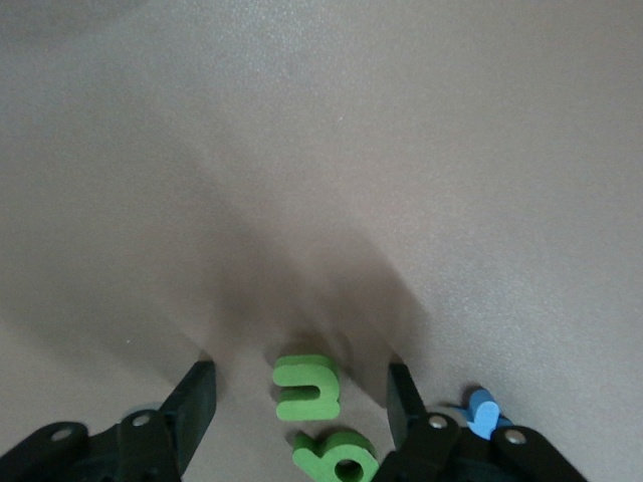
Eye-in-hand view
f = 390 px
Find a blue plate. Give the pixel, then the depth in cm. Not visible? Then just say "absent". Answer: absent
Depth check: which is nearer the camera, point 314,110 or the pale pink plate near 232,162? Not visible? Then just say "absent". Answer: absent
